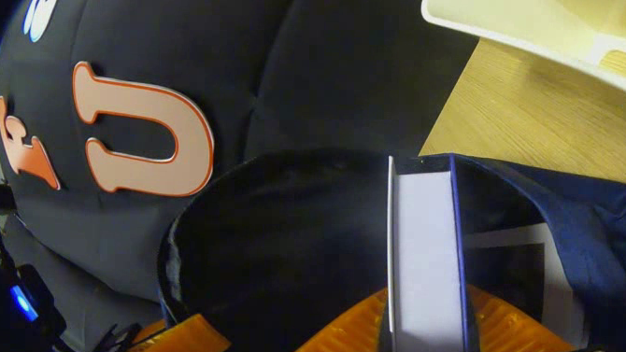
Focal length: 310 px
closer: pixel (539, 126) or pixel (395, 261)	Pixel (395, 261)
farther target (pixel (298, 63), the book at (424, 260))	Pixel (298, 63)
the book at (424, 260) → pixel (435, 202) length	3.1 cm
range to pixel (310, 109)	44.5 cm
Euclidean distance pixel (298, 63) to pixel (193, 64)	15.4 cm
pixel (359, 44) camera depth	38.5 cm
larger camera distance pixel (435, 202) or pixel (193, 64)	Pixel (193, 64)
